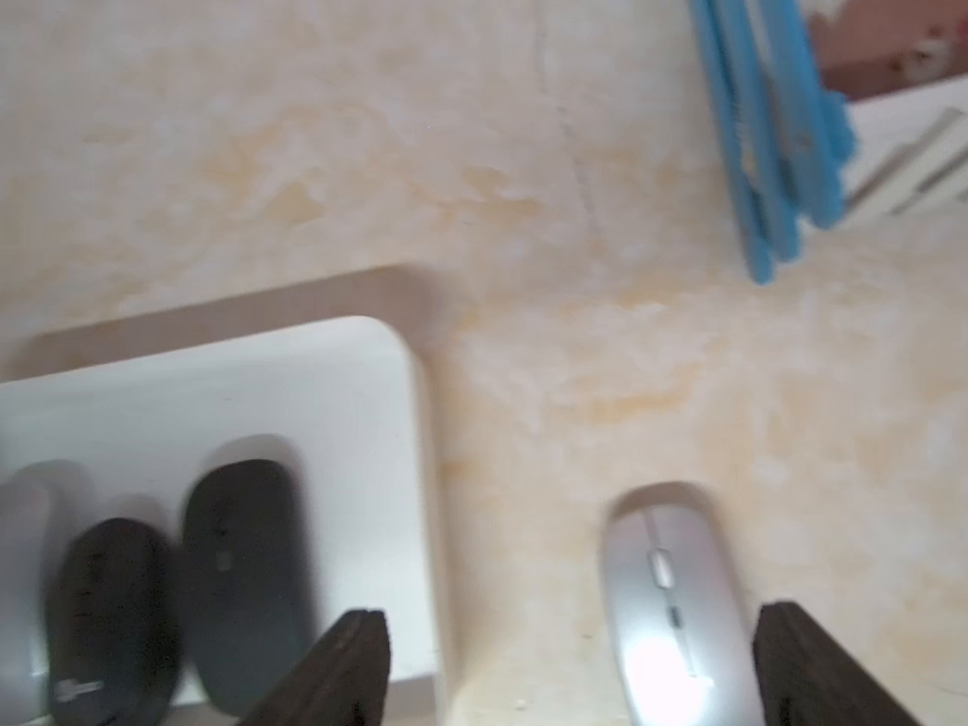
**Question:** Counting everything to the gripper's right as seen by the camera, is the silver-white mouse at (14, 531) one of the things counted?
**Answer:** no

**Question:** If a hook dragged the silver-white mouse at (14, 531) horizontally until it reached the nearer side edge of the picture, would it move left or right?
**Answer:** left

